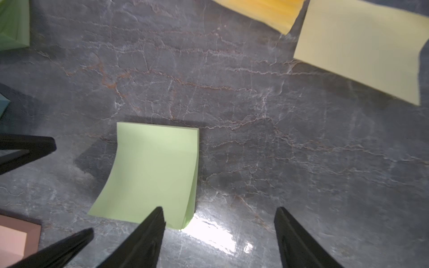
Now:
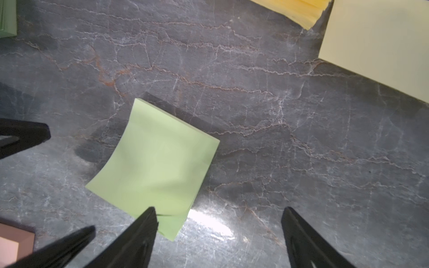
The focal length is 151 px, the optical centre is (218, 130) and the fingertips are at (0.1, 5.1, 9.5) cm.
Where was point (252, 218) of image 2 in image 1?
[241, 205]
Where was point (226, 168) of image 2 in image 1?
[216, 159]
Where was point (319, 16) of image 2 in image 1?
[293, 22]
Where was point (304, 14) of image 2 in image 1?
[281, 21]
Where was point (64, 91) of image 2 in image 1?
[71, 94]
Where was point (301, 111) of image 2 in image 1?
[282, 105]
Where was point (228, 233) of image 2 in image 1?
[220, 219]
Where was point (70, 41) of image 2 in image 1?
[76, 50]
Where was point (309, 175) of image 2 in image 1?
[292, 164]
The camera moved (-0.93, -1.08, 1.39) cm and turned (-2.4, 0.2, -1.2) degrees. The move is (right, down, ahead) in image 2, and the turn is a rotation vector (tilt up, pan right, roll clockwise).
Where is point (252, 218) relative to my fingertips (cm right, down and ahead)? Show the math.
Same point in image 1: (241, 205)
Lens distortion: small
Without the rotation = (241, 205) rotated by (2.4, -0.2, 1.2) degrees = (239, 198)
Shift in y = 198 - 218 = -20 px
Pixels from centre = 198 - 130 = 68 px
Depth = (focal length * move down - pixels from centre * move ahead) / shift = (151 * (-1.08) - 68 * 1.39) / (-20) = (-163.08 - 94.52) / (-20) = -257.6 / (-20) = 12.9 cm
Right of the camera ≈ 2.9 cm
Down from the camera ≈ 7.1 cm
From the fingertips = (right, down, depth) - fingertips = (2.9, 7.1, 12.9) - (0.1, 5.1, 9.5) = (2.8, 2.0, 3.4) cm
Between the fingers? no
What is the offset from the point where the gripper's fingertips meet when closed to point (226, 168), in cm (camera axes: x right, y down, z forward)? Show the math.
Same point in image 1: (216, 159)
Lens distortion: small
Without the rotation = (216, 159) rotated by (2.4, -0.2, 1.2) degrees = (215, 152)
Shift in y = 152 - 168 = -16 px
Pixels from centre = 152 - 130 = 22 px
Depth = (focal length * move down - pixels from centre * move ahead) / shift = (151 * (-1.08) - 22 * 1.39) / (-16) = (-163.08 - 30.58) / (-16) = -193.66 / (-16) = 12.1 cm
Right of the camera ≈ 0.6 cm
Down from the camera ≈ 2.9 cm
From the fingertips = (right, down, depth) - fingertips = (0.6, 2.9, 12.1) - (0.1, 5.1, 9.5) = (0.5, -2.2, 2.6) cm
Between the fingers? no
